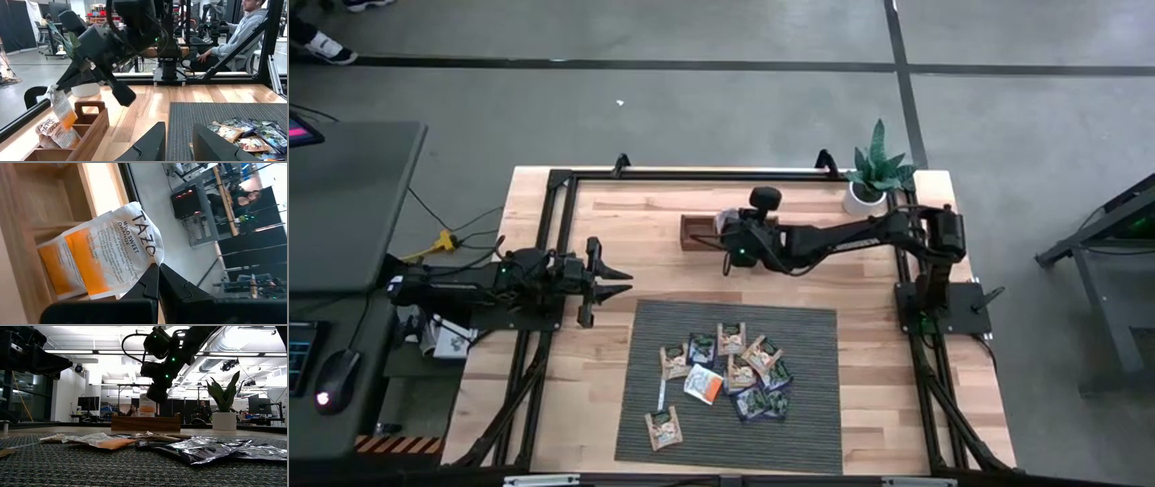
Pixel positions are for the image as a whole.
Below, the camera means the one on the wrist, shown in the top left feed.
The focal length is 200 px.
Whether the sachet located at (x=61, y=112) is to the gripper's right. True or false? false
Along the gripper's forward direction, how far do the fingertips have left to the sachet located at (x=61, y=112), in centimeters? 20.8
